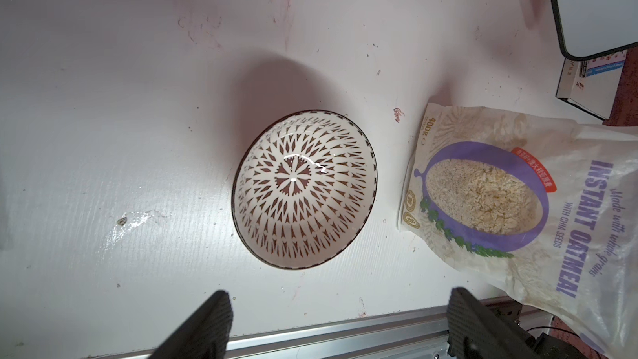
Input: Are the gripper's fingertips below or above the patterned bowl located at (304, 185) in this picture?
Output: Below.
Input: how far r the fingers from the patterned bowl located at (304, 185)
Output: Roughly 5.9 inches.
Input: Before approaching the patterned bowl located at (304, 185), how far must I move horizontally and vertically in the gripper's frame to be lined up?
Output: Left by 1.3 inches, then down by 1.8 inches.
